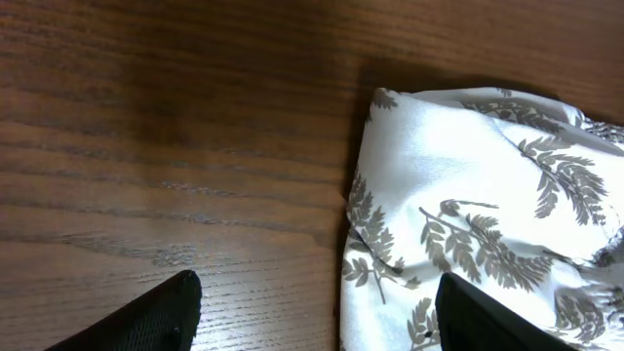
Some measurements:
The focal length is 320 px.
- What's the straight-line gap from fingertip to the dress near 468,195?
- about 9.7 cm
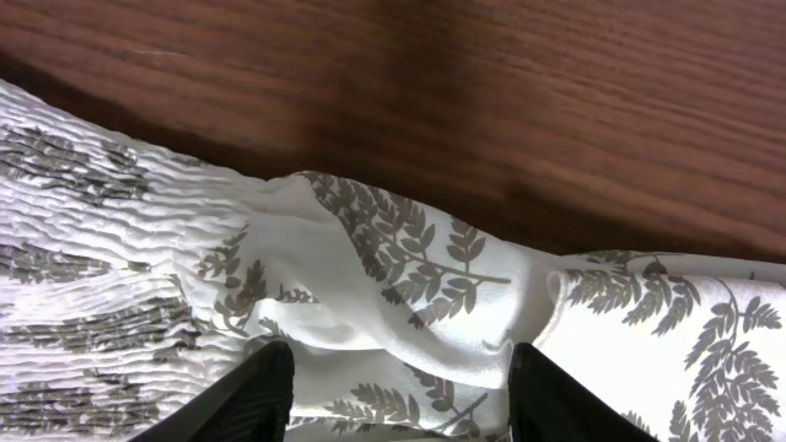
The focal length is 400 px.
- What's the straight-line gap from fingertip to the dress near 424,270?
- about 6.2 cm
